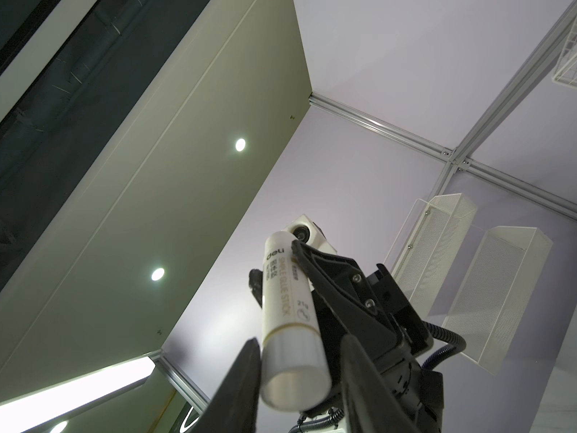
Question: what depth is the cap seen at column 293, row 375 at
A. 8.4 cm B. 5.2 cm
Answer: A

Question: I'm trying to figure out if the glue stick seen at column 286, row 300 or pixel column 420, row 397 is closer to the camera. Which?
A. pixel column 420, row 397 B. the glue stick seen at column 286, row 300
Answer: B

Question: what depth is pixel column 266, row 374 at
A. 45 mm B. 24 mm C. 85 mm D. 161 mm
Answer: C

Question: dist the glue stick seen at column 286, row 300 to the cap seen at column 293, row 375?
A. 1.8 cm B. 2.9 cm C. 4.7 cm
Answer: B

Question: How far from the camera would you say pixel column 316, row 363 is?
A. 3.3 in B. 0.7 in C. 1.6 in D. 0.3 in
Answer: A

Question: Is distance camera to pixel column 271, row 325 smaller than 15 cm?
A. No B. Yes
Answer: B

